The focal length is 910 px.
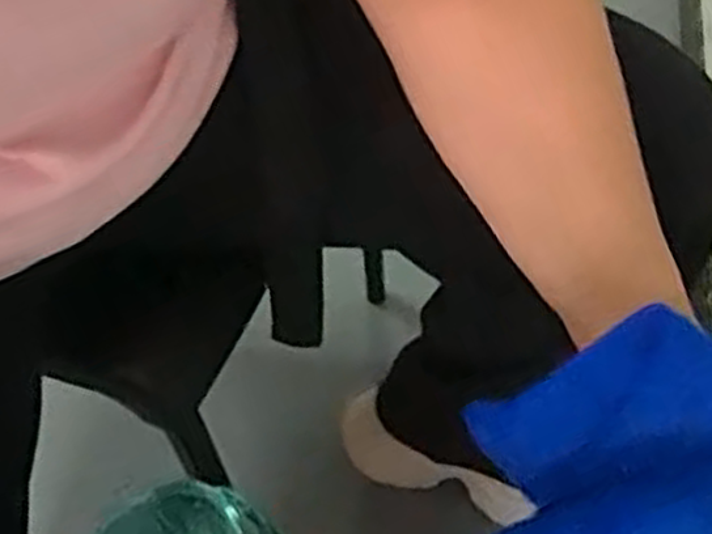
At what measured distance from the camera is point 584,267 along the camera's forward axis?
1.363 ft

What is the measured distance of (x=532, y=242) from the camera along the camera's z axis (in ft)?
1.376

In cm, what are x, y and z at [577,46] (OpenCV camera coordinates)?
(9.4, -9.3, 37.0)

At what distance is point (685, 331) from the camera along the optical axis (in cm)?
36.0

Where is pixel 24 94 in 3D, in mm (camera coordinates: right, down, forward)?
(-106, -57, 312)

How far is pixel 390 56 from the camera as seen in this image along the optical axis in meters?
0.404

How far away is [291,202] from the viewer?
0.487m

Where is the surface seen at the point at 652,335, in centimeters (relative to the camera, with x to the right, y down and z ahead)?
(12.2, 2.8, 36.1)

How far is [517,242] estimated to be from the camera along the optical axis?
1.401 ft

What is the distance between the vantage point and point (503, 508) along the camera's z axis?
34.90 inches

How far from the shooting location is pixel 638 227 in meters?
0.415

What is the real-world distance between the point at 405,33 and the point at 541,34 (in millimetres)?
58

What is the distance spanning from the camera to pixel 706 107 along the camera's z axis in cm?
50.6
